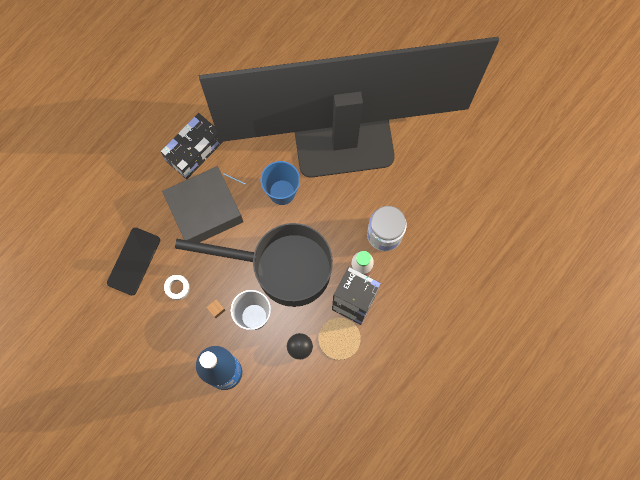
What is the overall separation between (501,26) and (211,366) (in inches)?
42.78

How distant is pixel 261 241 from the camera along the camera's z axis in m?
1.875

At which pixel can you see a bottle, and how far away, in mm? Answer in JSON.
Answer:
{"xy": [218, 368], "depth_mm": 1669}

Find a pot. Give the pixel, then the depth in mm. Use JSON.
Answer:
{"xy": [282, 262], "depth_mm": 1952}

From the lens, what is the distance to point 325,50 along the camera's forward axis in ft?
6.797

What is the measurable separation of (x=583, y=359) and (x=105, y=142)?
1181mm

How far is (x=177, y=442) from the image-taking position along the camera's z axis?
6.128 feet

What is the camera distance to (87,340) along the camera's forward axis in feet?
6.288

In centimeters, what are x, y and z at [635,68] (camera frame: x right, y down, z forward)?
(74.4, -40.4, 206.2)

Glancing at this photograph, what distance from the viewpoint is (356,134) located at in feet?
6.298

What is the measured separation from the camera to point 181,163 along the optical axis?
193.2cm

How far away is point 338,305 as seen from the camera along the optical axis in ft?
5.983

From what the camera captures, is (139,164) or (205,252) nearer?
(205,252)

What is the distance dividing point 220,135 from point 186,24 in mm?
368

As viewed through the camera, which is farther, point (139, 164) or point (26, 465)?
point (139, 164)

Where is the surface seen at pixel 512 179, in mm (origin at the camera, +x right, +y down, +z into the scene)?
(440, -138, 2000)

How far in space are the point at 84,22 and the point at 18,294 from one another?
66.6cm

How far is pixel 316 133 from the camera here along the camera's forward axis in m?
2.014
